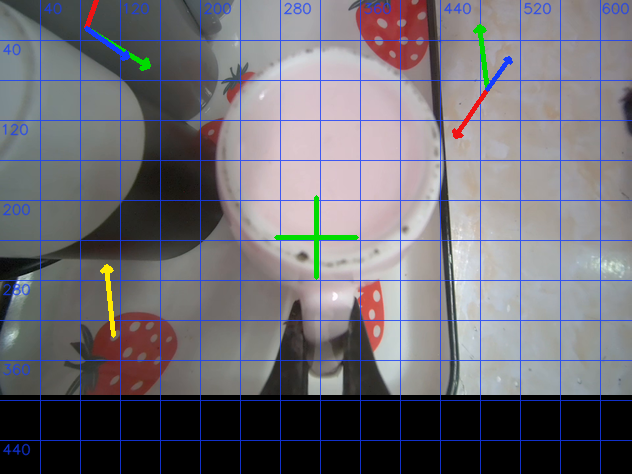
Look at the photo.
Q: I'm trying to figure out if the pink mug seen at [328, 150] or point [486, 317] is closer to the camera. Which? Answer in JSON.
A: {"result": "pink mug seen at [328, 150]"}
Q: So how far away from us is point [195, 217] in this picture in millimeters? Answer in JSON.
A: {"result_mm": 127}
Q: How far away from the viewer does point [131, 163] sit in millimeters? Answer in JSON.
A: {"result_mm": 85}
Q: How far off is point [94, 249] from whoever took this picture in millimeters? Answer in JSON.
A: {"result_mm": 94}
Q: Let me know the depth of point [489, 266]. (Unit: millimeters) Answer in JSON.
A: {"result_mm": 150}
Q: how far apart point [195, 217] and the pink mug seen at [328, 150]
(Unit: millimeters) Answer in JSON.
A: {"result_mm": 107}
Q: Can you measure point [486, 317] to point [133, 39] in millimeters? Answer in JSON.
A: {"result_mm": 249}
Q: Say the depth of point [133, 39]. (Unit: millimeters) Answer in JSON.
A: {"result_mm": 106}
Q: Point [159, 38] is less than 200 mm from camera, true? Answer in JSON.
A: {"result": true}
